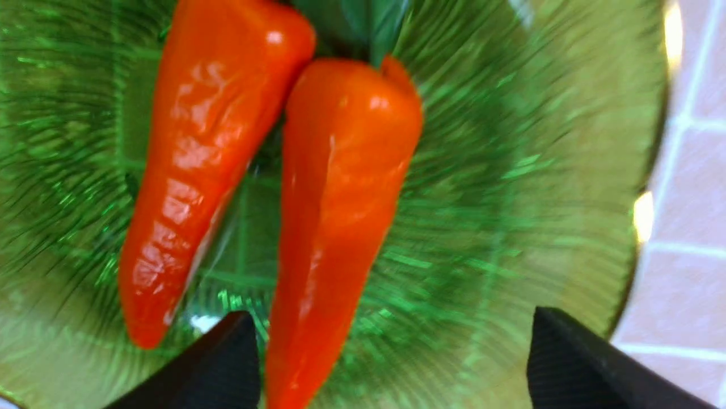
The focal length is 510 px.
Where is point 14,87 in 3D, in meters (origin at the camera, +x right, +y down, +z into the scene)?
(-0.114, -0.040, 0.163)

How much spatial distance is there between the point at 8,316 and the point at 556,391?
18.5 cm

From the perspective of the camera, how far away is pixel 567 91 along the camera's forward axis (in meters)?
0.15

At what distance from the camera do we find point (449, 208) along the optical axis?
0.566 ft

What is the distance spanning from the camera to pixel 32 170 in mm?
171

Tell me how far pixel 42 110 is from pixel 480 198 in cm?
14.4

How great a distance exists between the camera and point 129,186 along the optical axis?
177mm

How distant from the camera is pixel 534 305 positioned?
0.17 metres

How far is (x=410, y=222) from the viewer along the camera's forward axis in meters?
0.17

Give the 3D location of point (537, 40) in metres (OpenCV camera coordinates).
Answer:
(0.047, -0.050, 0.150)

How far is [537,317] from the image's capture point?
0.11m

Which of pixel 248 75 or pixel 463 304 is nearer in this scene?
pixel 248 75

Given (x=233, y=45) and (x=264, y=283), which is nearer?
(x=233, y=45)

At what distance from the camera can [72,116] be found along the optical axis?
0.17 m

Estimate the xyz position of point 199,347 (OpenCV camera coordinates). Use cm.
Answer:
(-3.3, 2.5, 9.7)

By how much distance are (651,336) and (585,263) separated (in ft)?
0.14

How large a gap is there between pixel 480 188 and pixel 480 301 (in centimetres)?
4.0

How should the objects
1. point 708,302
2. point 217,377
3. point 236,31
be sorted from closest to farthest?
point 217,377 < point 236,31 < point 708,302

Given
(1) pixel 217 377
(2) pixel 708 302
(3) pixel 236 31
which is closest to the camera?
(1) pixel 217 377

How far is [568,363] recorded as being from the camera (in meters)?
0.10

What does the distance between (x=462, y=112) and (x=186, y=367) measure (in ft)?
0.36

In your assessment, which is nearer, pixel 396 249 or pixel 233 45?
pixel 233 45

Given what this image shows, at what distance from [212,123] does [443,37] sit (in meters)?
0.07
